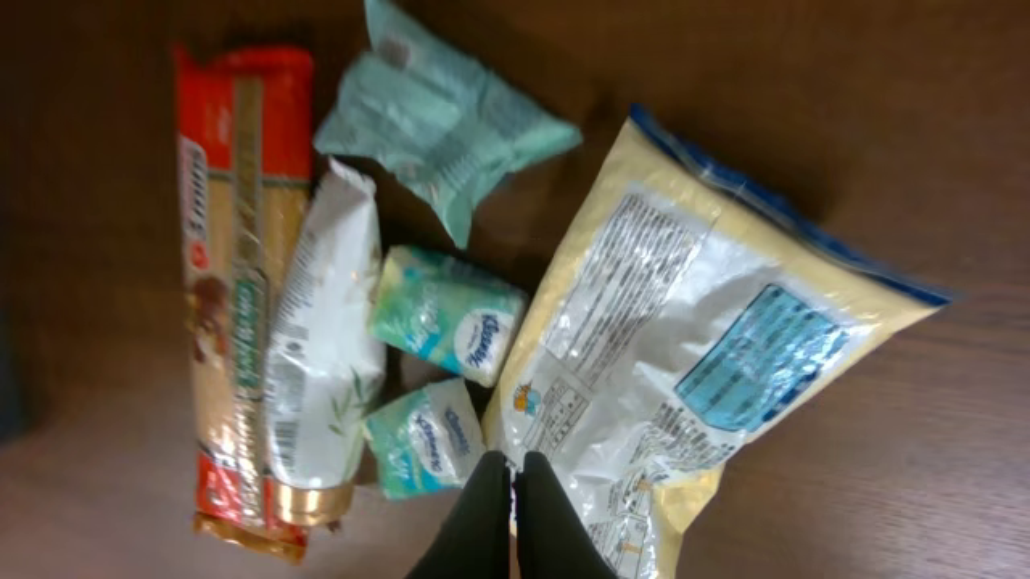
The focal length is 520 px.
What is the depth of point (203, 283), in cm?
30.9
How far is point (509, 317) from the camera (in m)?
0.258
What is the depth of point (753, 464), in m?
0.254
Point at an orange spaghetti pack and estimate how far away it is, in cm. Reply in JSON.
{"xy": [245, 94], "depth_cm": 27.6}
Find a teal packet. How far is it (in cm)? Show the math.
Pixel: (427, 114)
Edges: (399, 181), (478, 64)
Apparent size = √((478 - 399)² + (181 - 64)²) = 141 px
True size ≈ 6.8 cm
Depth = focal length × true size / apparent size = 520 × 6.8 / 141 = 25.1 cm
